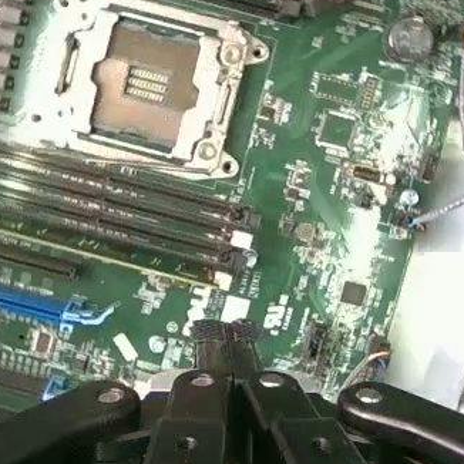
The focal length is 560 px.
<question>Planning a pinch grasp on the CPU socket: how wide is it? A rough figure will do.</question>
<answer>I'd estimate 4 in.</answer>
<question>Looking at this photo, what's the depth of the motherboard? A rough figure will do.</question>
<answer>The motherboard sits about 10 in away.</answer>
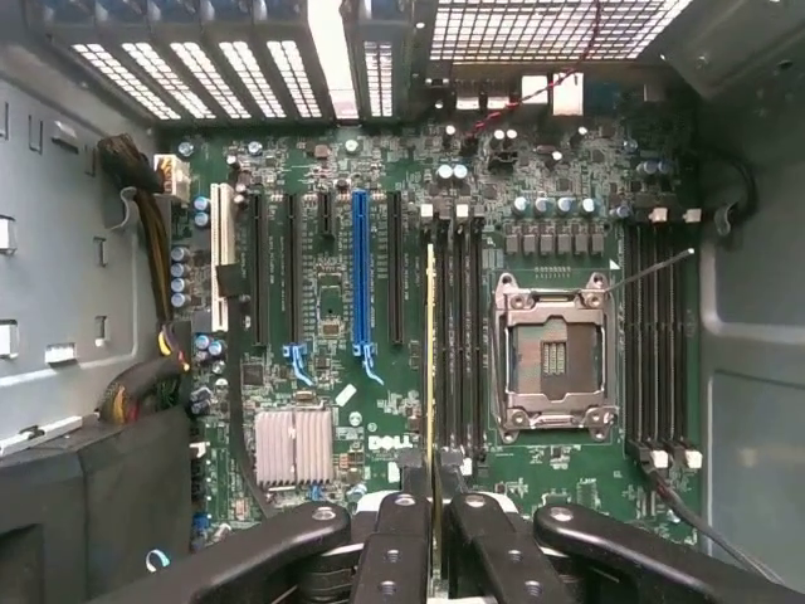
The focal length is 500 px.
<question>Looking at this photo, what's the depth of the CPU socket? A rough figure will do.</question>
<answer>The CPU socket sits about 12 in away.</answer>
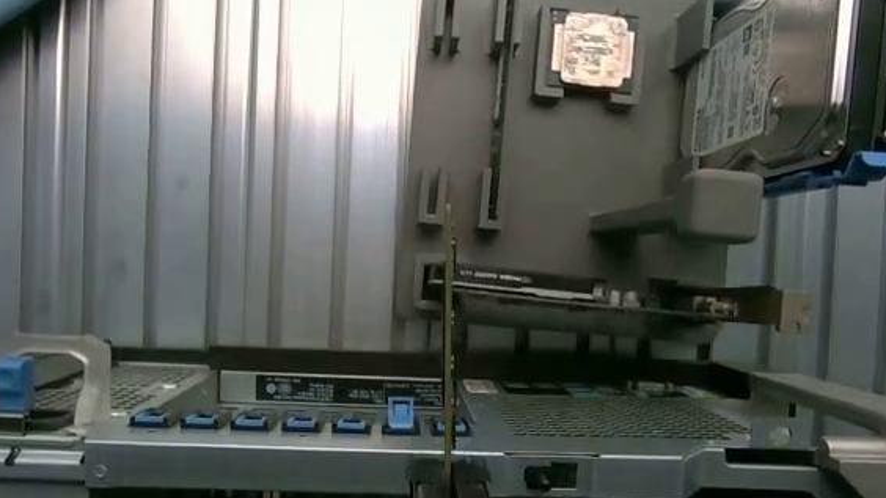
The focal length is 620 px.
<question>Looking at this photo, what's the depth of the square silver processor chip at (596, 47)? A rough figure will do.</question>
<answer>The square silver processor chip at (596, 47) sits about 14 in away.</answer>
